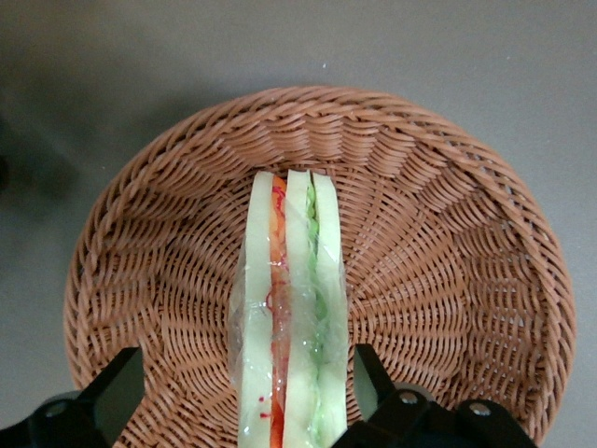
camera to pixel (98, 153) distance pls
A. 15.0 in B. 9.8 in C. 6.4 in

B. 9.8 in

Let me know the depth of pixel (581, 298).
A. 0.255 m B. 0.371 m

A. 0.255 m

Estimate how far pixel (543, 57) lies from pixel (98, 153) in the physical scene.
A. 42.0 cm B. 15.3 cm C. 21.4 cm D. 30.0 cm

D. 30.0 cm

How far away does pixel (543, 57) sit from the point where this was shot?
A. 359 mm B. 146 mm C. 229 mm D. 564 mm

C. 229 mm

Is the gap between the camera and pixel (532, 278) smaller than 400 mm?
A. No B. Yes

B. Yes

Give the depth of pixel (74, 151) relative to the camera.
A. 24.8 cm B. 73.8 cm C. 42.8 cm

A. 24.8 cm

